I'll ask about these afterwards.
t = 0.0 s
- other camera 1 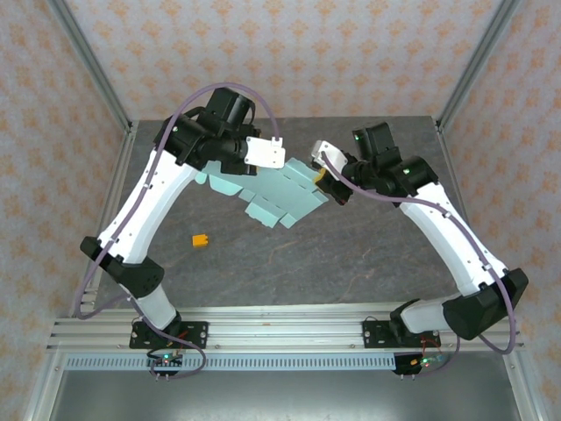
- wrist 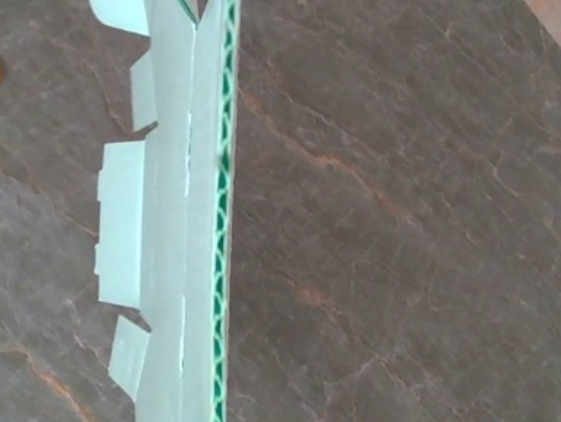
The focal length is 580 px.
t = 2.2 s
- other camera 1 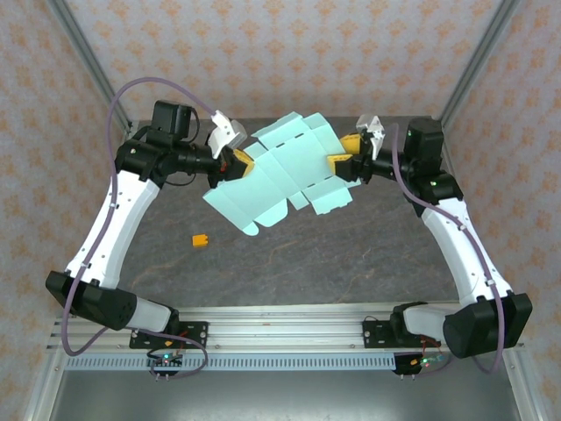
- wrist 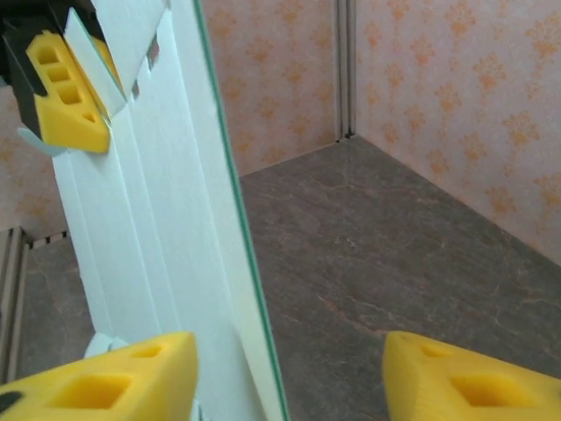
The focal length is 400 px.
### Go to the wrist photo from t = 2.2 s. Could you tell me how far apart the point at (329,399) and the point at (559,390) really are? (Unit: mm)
about 419 mm

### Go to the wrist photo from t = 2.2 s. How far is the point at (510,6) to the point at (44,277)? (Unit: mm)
about 794 mm

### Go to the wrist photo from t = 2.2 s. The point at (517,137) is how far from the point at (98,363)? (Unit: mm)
about 621 mm

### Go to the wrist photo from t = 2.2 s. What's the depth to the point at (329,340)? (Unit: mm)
about 501 mm

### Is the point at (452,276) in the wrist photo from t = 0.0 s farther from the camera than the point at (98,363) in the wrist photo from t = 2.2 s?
yep

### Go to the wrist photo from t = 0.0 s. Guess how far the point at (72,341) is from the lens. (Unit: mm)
about 358 mm

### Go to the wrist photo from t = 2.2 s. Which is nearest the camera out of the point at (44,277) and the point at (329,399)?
the point at (329,399)

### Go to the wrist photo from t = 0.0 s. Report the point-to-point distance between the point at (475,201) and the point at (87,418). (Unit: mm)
about 335 mm

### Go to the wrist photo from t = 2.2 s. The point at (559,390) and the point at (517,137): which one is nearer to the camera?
the point at (559,390)

